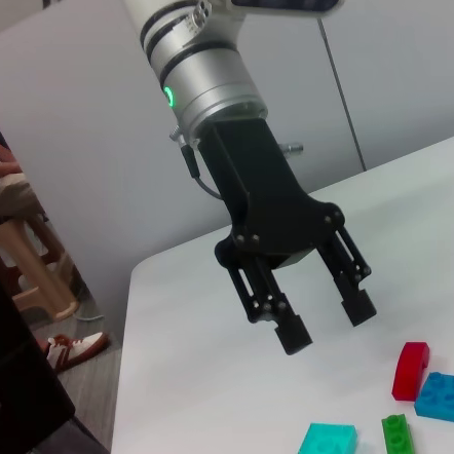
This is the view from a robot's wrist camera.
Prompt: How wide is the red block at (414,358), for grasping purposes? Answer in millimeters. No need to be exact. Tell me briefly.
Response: 18mm

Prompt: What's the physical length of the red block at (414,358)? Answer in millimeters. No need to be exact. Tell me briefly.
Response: Estimated 44mm.

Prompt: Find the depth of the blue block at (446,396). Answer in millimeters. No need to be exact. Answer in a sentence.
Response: The camera is 404mm from the blue block at (446,396).

